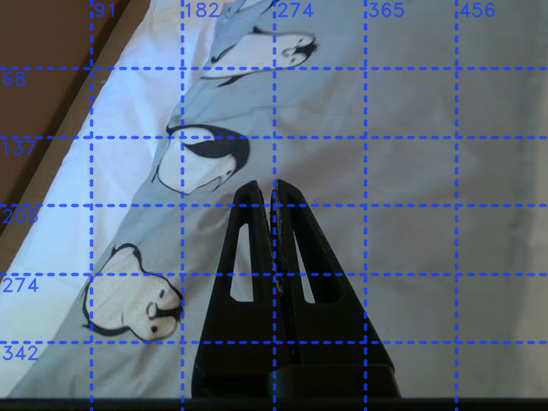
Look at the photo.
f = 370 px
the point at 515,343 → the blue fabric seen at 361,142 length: 0.215 metres
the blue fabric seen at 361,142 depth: 0.253 metres
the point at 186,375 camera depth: 0.213 metres
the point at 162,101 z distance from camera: 0.511 metres
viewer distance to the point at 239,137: 0.278 metres
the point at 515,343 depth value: 0.313 metres
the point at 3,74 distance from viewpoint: 1.116 metres
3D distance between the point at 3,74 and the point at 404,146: 1.351 metres
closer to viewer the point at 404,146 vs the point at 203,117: The point at 404,146
